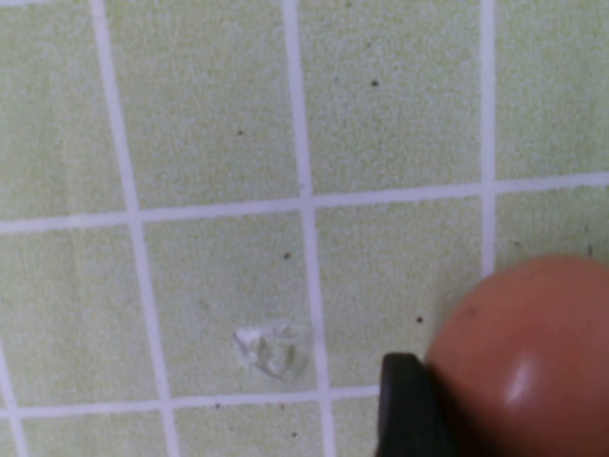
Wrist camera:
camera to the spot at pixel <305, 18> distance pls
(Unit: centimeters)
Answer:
12.2 centimetres
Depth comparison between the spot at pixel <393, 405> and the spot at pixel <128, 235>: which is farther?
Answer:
the spot at pixel <128, 235>
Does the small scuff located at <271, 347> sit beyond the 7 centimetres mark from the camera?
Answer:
yep
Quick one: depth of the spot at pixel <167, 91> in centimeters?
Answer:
12.7 centimetres
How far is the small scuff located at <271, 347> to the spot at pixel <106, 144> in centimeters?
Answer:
6.2 centimetres
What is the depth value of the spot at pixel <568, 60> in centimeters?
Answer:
12.2 centimetres
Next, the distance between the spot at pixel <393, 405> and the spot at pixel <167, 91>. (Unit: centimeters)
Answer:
8.1 centimetres
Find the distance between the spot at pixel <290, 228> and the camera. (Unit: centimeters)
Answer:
13.4 centimetres
